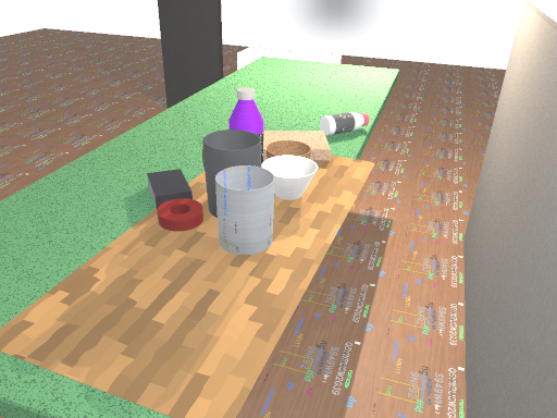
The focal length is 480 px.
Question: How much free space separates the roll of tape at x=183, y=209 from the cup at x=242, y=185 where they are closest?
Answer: approx. 4.3cm

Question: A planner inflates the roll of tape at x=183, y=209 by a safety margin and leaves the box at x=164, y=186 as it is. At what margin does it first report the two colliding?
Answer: approx. 0.6cm

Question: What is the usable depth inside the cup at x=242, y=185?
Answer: approx. 9.6cm

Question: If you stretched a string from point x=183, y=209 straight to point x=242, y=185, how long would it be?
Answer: approx. 11.7cm

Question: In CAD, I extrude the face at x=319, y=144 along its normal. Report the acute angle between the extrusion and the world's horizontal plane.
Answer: approx. 89 deg

